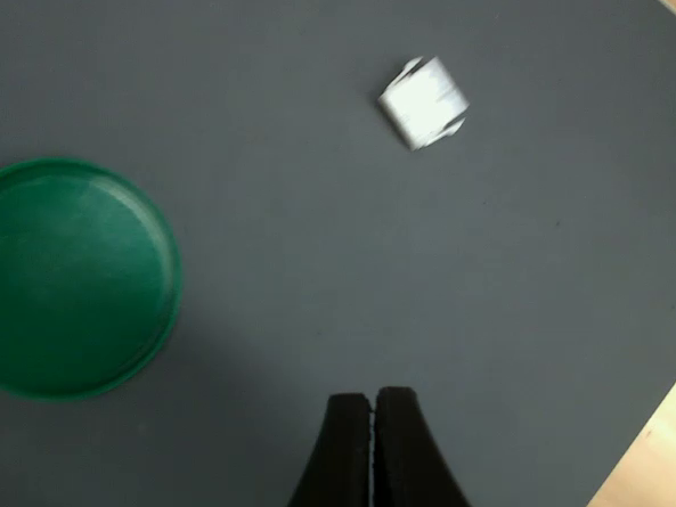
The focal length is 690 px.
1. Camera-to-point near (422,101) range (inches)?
10.3
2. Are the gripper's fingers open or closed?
The gripper's fingers are almost completely closed.
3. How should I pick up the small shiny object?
Pinch it gently by opposite sides.
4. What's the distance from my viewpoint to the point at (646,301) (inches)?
11.4
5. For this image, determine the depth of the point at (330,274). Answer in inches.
10.7
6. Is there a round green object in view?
Yes, there is a round green object on the left.
